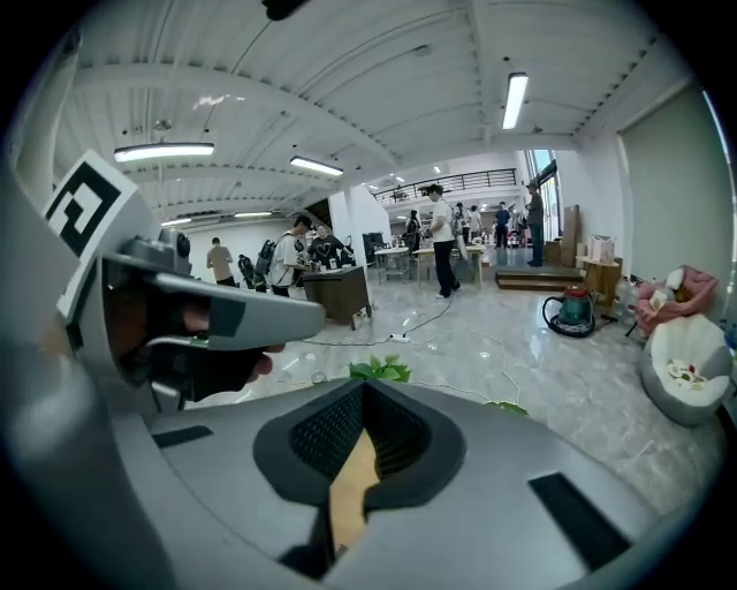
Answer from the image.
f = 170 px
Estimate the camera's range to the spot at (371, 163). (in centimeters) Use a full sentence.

The range from the camera to the spot at (371, 163) is 345.9 centimeters.

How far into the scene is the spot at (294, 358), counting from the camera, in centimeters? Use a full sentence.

The spot at (294, 358) sits 182.2 centimeters from the camera.

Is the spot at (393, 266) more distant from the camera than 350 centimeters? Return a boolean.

true

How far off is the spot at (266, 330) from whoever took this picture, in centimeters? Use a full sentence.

In camera coordinates, the spot at (266, 330) has a depth of 8.6 centimeters.

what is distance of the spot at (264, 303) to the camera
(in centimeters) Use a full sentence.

The spot at (264, 303) appears at a camera distance of 8.4 centimeters.

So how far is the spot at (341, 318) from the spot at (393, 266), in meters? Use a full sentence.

The 3D distance between the spot at (341, 318) and the spot at (393, 266) comes to 2.688 meters.

